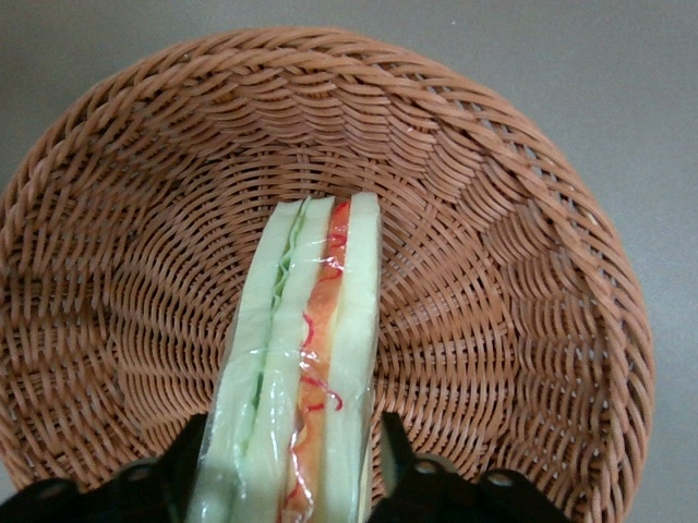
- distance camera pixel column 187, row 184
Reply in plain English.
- 21 centimetres from the camera.
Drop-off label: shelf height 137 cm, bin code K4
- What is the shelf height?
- 137 cm
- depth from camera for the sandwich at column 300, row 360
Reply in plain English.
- 14 centimetres or so.
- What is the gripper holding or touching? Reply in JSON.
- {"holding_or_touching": "wrapped sandwich"}
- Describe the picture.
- A black gripper is at a plastic-wrapped sandwich with green and orange-red fillings, over a round brown wicker basket on a grey surface.
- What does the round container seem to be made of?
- Woven wicker
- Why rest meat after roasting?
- Resting lets the juices redistribute, so the meat stays moist when it's cut.
